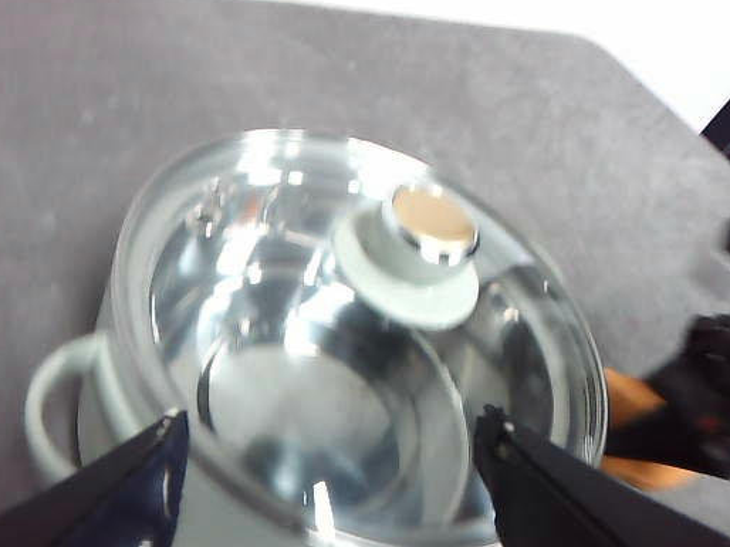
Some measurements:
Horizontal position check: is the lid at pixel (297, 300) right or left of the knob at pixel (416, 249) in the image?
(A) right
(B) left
(B) left

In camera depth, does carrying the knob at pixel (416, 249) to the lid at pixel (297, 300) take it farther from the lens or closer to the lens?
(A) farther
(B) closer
(A) farther

